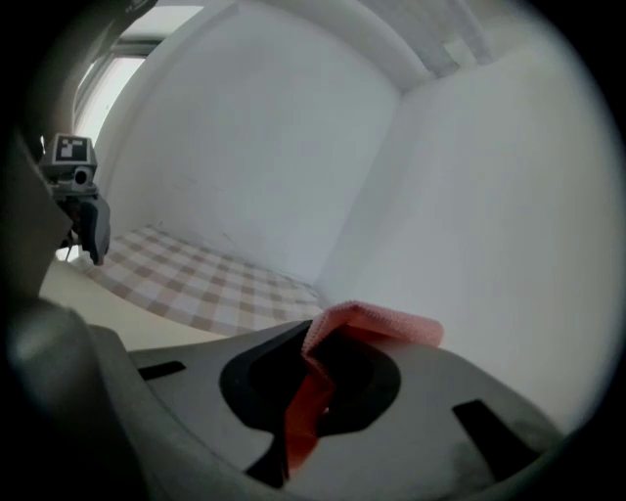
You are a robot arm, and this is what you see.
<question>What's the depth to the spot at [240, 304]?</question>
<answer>Approximately 28.7 cm.</answer>
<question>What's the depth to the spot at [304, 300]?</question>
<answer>Approximately 43.6 cm.</answer>
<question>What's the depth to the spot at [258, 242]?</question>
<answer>Approximately 53.1 cm.</answer>
